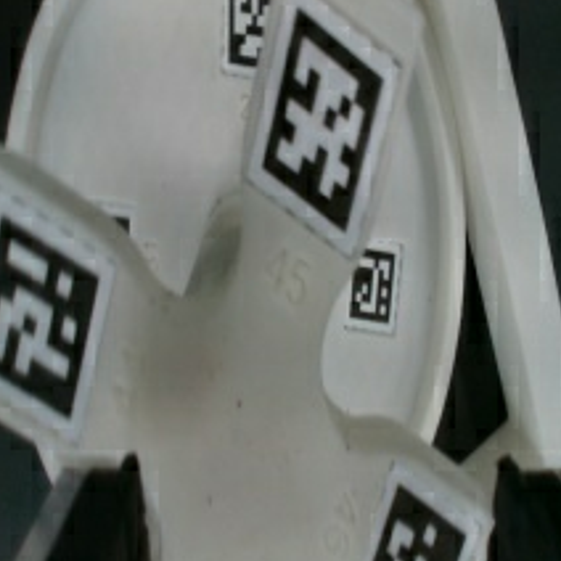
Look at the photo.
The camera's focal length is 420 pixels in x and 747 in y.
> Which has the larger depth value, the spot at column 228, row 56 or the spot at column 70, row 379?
The spot at column 228, row 56
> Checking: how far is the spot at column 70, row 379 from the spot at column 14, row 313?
1.3 centimetres
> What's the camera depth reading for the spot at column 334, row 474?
9.7 centimetres
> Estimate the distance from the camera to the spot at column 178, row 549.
9.5 centimetres
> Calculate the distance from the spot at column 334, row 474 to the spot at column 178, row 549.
3.7 centimetres
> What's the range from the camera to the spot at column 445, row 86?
18.6 centimetres
